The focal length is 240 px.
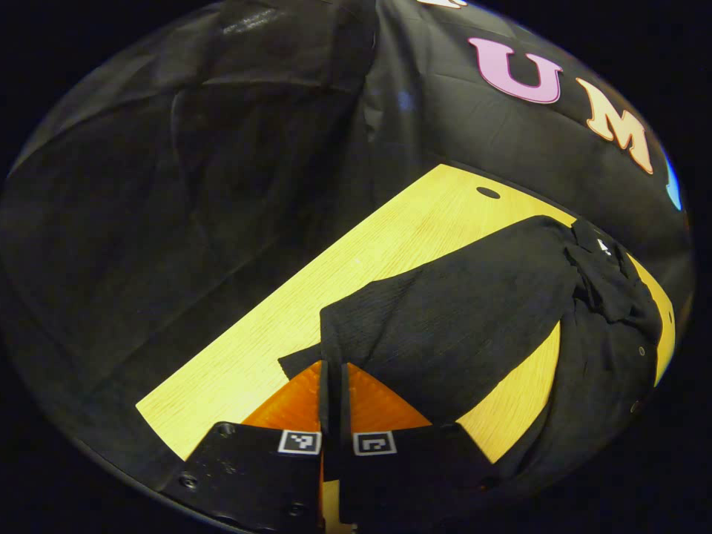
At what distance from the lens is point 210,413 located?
10.0cm

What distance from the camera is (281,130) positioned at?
351mm

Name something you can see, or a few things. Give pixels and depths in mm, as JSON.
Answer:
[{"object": "yellow wooden table", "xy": [383, 245], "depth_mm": 246}]

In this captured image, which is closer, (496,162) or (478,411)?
(478,411)

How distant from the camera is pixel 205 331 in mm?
324

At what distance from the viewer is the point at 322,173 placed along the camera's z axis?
1.847ft

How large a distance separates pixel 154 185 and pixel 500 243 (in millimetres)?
427

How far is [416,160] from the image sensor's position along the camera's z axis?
0.74m

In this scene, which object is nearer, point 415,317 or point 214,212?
point 415,317

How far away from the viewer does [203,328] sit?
12.56 inches

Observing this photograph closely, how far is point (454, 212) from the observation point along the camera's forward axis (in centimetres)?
31.8

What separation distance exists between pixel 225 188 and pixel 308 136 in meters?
0.26

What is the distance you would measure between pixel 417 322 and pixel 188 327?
0.34 metres

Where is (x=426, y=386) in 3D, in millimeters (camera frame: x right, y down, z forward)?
(46, 84, 125)

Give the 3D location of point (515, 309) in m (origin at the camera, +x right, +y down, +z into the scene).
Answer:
(0.146, 0.043, 0.174)

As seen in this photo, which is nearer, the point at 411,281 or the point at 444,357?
the point at 444,357

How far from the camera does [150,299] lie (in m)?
0.22
